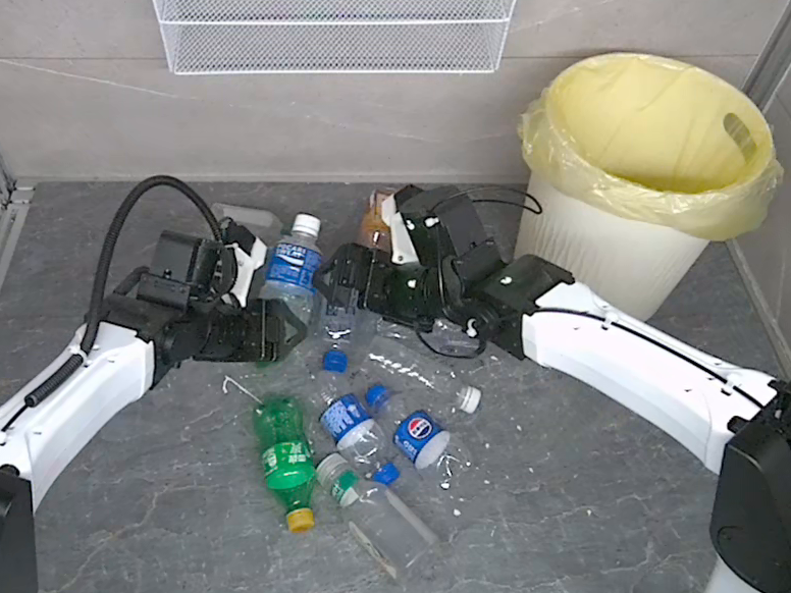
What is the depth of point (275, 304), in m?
0.800
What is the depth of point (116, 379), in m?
0.578
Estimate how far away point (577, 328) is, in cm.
57.4
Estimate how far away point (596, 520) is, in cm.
88.1
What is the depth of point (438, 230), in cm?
66.8
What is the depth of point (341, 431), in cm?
89.8
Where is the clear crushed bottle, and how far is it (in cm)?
(420, 376), 94.7 cm
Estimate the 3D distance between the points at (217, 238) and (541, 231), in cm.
46.6
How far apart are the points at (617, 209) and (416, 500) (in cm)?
41.5
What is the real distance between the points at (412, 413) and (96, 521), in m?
0.398
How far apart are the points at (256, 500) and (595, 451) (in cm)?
42.9
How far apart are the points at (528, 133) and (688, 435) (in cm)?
45.5
